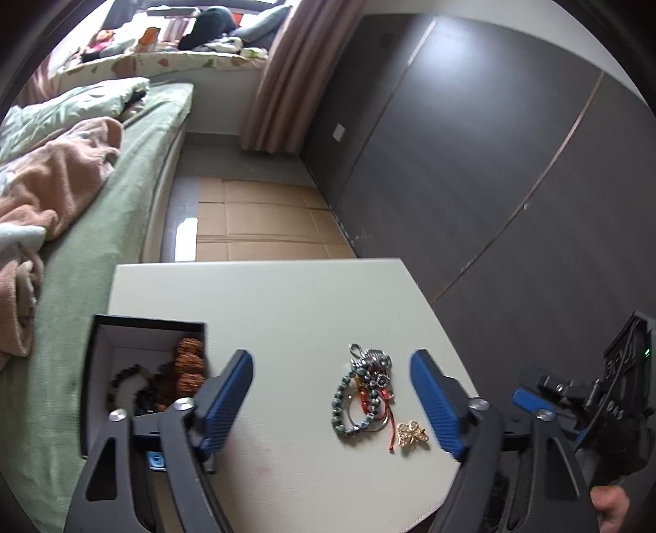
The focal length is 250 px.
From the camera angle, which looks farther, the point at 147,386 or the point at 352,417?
the point at 352,417

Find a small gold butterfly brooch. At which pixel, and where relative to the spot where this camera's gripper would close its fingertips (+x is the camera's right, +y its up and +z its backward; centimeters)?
(412, 433), offset (9.2, -13.0, -10.5)

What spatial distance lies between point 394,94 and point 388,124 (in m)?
0.149

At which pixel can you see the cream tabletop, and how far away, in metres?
(287, 304), 0.295 metres

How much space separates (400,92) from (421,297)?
925mm

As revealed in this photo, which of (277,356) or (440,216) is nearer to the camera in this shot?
(277,356)

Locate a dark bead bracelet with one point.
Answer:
(121, 377)

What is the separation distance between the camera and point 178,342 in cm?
18.5

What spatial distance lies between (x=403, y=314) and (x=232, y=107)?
63.40 inches

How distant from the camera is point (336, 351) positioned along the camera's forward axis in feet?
0.916

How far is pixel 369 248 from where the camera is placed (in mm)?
1056

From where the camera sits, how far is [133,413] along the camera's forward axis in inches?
5.75

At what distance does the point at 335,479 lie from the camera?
0.183 meters

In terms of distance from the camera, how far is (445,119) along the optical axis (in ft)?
2.137

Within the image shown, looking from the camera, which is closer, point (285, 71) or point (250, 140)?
point (285, 71)

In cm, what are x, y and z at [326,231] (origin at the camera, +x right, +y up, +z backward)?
(-1.9, 25.5, -118.5)

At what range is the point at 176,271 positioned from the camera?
0.846 ft

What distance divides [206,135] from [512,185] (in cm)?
166.9

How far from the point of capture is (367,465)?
20.1 centimetres

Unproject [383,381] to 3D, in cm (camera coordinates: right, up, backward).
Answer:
(6.2, -11.0, -27.0)
